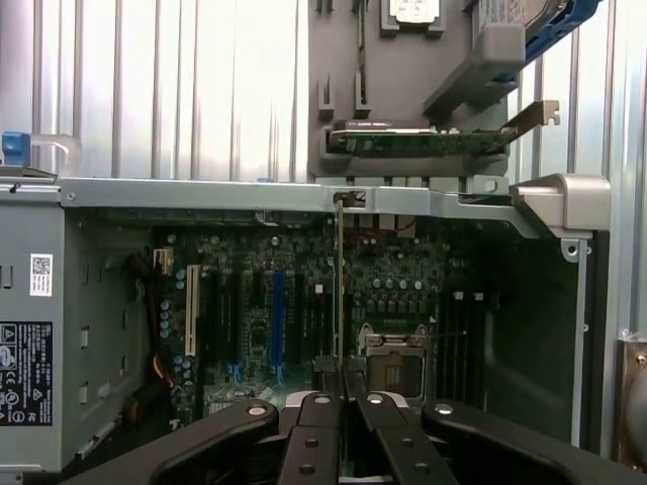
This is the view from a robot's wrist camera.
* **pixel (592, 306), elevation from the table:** 0.167 metres
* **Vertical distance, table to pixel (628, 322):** 0.000 metres
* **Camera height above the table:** 0.410 metres
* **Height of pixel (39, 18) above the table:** 0.000 metres
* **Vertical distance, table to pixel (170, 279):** 0.018 metres
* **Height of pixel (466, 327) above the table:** 0.019 metres
